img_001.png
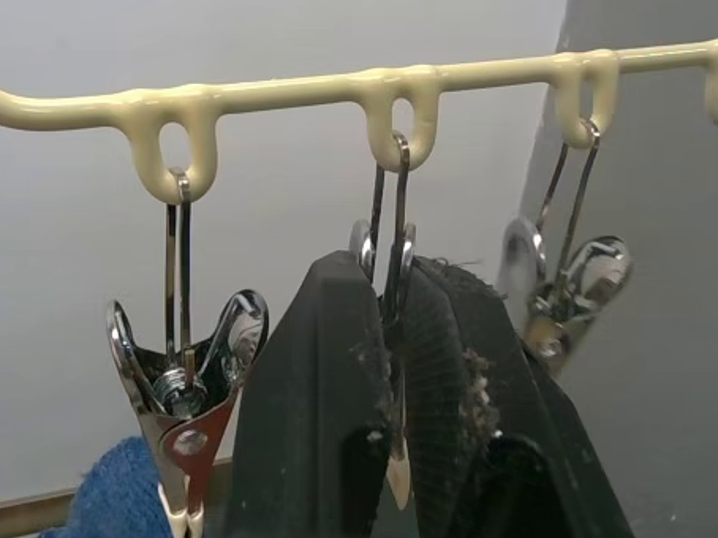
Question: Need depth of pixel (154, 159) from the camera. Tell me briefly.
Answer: The distance from the camera to pixel (154, 159) is 10.9 cm.

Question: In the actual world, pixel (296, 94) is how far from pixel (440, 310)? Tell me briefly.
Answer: The estimated distance from pixel (440, 310) to pixel (296, 94) is 5.6 cm.

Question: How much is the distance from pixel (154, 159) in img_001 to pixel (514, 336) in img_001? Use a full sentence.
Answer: A string stretched from pixel (154, 159) in img_001 to pixel (514, 336) in img_001 would measure 7.0 cm.

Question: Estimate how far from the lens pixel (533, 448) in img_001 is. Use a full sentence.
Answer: The z-distance from the camera to pixel (533, 448) in img_001 is 6.4 cm.

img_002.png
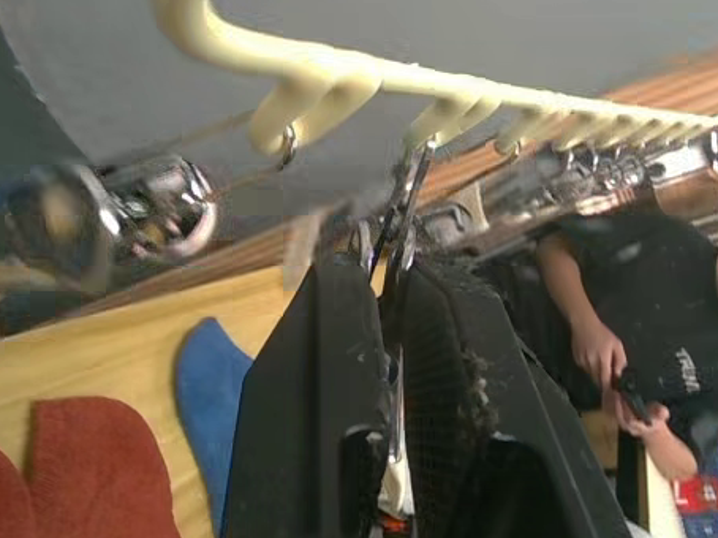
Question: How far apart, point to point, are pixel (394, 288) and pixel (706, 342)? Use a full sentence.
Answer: In the real scene, pixel (394, 288) and pixel (706, 342) are separated by 118.8 cm, point to point.

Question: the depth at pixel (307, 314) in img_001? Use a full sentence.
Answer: The range from the camera to pixel (307, 314) in img_001 is 8.0 cm.

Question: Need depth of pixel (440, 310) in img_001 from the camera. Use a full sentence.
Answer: The distance between the lens and pixel (440, 310) in img_001 is 8.0 cm.

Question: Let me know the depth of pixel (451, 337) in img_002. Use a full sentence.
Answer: The distance between the lens and pixel (451, 337) in img_002 is 7.3 cm.

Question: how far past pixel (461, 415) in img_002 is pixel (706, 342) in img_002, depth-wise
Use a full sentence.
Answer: The range offset of pixel (706, 342) in img_002 beyond pixel (461, 415) in img_002 is 104.4 cm.

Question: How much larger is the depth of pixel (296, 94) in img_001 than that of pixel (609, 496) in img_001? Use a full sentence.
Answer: The distance from the camera to pixel (296, 94) in img_001 exceeds that to pixel (609, 496) in img_001 by 5.0 cm.

